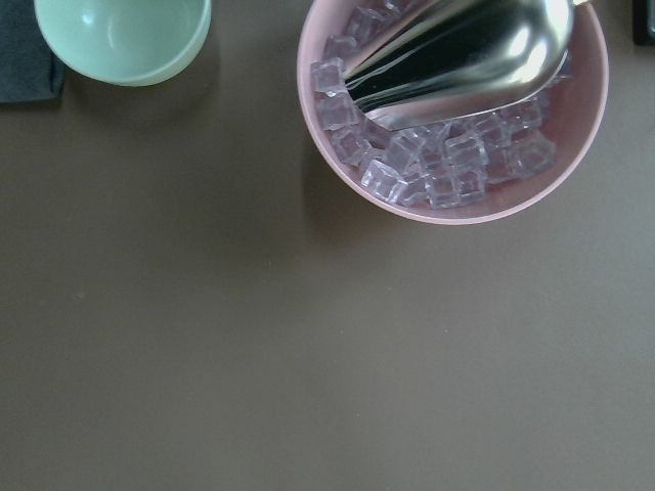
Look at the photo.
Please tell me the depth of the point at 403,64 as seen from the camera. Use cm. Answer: I'd say 31.9 cm.
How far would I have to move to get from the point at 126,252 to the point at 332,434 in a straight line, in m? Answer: Looks like 0.234 m.
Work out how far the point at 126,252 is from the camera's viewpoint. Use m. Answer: I'd estimate 0.408 m.
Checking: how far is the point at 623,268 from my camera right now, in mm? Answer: Maybe 394 mm.
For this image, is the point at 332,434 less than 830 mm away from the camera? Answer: Yep.
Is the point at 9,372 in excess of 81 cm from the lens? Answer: Nope.
